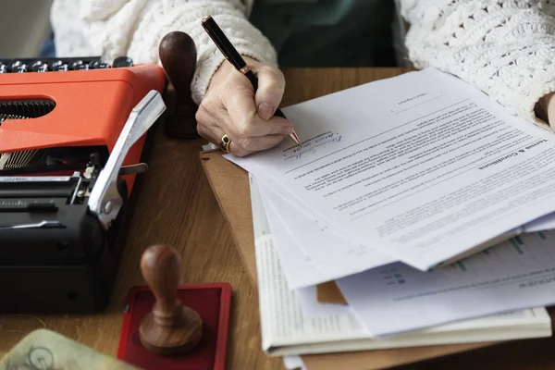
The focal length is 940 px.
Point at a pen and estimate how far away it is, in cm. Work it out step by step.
Location: (236, 59)
Opposite edges: (203, 18), (300, 142)
Size in the image = √((300 − 203)² + (142 − 18)²) = 157 px
Actual size ≈ 13.1 cm
Depth = focal length × actual size ÷ size in the image = 940 × 13.1 ÷ 157 = 78.4 cm
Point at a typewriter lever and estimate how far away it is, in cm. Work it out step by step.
Location: (112, 169)
Opposite edges: (99, 221), (154, 90)
Size in the image = √((154 − 99)² + (221 − 90)²) = 142 px
Actual size ≈ 10.2 cm
Depth = focal length × actual size ÷ size in the image = 940 × 10.2 ÷ 142 = 67.5 cm
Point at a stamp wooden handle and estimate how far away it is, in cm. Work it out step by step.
Location: (180, 80)
Opposite edges: (177, 30), (184, 139)
Size in the image = √((184 − 177)² + (139 − 30)²) = 109 px
Actual size ≈ 9.6 cm
Depth = focal length × actual size ÷ size in the image = 940 × 9.6 ÷ 109 = 82.8 cm
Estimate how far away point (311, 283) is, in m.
0.636
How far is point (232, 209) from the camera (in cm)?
73.4
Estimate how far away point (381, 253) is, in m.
0.644
